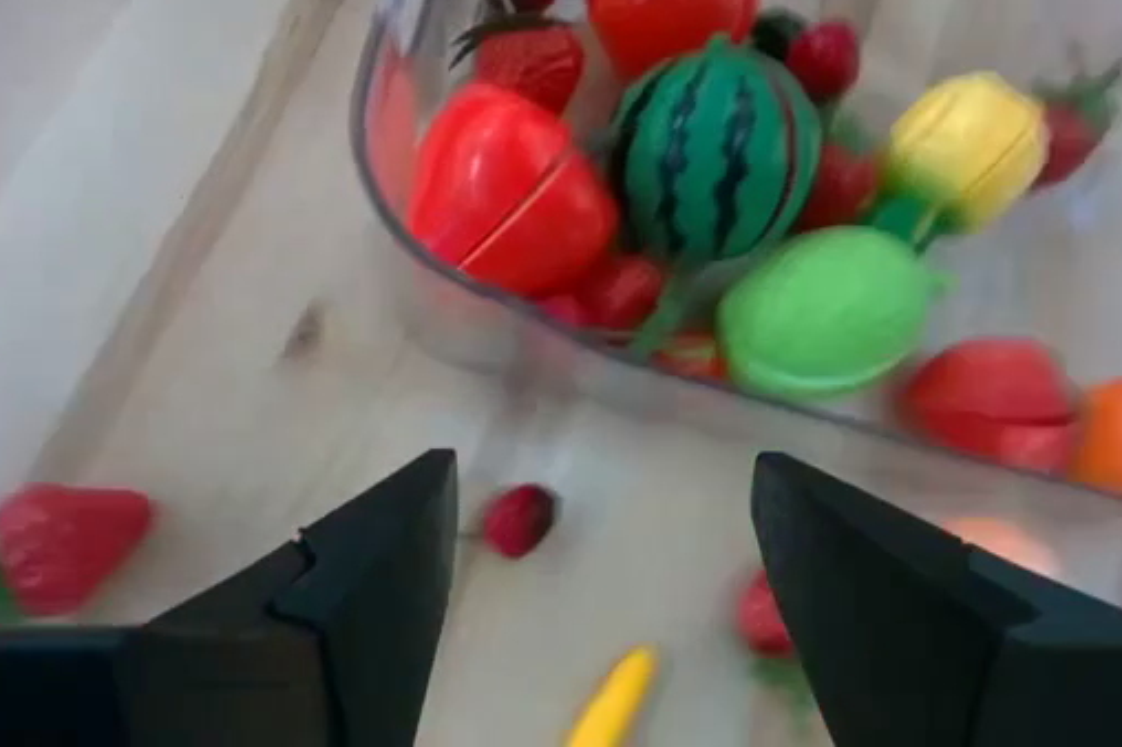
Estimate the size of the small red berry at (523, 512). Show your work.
True size ≈ 2.2 cm
Endpoints: (494, 549), (542, 489)
Size in pixels = √((542 − 494)² + (549 − 489)²) = 77 px
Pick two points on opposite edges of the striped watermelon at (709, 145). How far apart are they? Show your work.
True size ≈ 5.6 cm
Endpoints: (669, 63), (758, 243)
Size in pixels = √((758 − 669)² + (243 − 63)²) = 201 px
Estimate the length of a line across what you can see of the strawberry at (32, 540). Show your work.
True size ≈ 3.0 cm
Endpoints: (13, 494), (63, 612)
Size in pixels = √((63 − 13)² + (612 − 494)²) = 128 px
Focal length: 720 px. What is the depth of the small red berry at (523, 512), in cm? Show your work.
Depth = focal length × true size ÷ size in pixels = 720 × 2.2 ÷ 77 = 20.6 cm
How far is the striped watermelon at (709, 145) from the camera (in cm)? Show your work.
Depth = focal length × true size ÷ size in pixels = 720 × 5.6 ÷ 201 = 20.1 cm
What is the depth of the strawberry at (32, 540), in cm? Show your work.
Depth = focal length × true size ÷ size in pixels = 720 × 3.0 ÷ 128 = 16.9 cm
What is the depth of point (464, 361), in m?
0.222
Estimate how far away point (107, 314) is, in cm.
20.0
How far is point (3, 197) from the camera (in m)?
0.198
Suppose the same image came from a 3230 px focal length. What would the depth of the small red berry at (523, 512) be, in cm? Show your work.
Depth = focal length × true size ÷ size in pixels = 3230 × 2.2 ÷ 77 = 92.3 cm
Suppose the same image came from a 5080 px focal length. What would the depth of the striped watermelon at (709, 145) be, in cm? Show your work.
Depth = focal length × true size ÷ size in pixels = 5080 × 5.6 ÷ 201 = 141.5 cm
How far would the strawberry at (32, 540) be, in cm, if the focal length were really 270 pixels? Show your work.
Depth = focal length × true size ÷ size in pixels = 270 × 3.0 ÷ 128 = 6.3 cm
